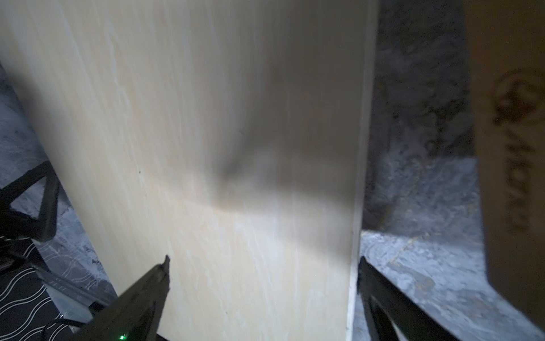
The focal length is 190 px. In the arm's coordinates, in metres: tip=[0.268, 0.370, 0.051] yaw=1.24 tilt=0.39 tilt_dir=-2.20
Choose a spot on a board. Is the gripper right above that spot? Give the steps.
Board: at (197, 109)
Where the gripper would land: (279, 244)
Offset right in the picture ≈ -0.044 m
Offset up in the picture ≈ 0.073 m
Picture right, in the arm's axes = (cos(yaw), sin(yaw)) = (cos(1.24), sin(1.24)) = (0.325, 0.946)
Picture up, in the arm's axes = (-sin(yaw), cos(yaw)) = (-0.946, 0.325)
Move = offset right · picture right + offset up · picture up = -0.044 · (0.325, 0.946) + 0.073 · (-0.946, 0.325) = (-0.083, -0.018) m
Goal = tip + move = (0.268, 0.370) + (-0.083, -0.018) = (0.185, 0.352) m
Length of the move = √((-0.083)² + (-0.018)²) = 0.085 m
Lined up (within 0.02 m)? 0.085 ≥ 0.02, so no
